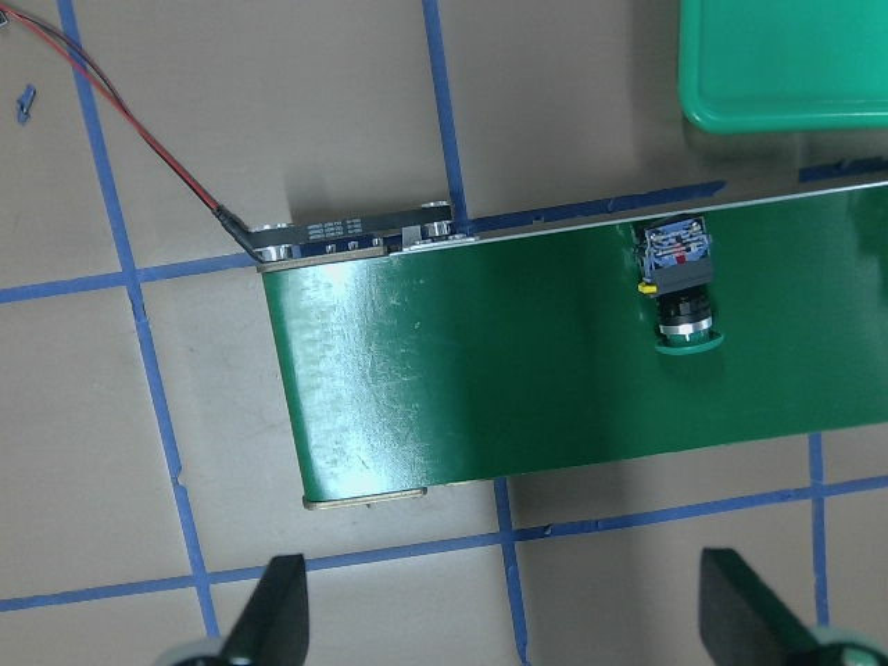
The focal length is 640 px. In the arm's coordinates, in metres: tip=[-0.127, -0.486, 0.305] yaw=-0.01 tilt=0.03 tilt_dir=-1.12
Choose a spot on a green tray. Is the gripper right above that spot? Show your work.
Green tray: pixel (787, 65)
Where the gripper would land: (465, 373)
Offset right in the image ≈ 0.223 m
Offset up in the image ≈ 0.194 m
Image right, in the arm's axes = (cos(yaw), sin(yaw)) = (cos(-0.01), sin(-0.01)) = (1.000, -0.010)
Image up, in the arm's axes = (-sin(yaw), cos(yaw)) = (0.010, 1.000)
Move = offset right * image right + offset up * image up = 0.223 * (1.000, -0.010) + 0.194 * (0.010, 1.000) = (0.225, 0.192) m
Goal = tip + move = (-0.127, -0.486) + (0.225, 0.192) = (0.098, -0.294) m
Distance to move = sqrt(0.225^2 + 0.192^2) = 0.296 m
Lined up (within 0.02 m)? 0.296 >= 0.02, so no
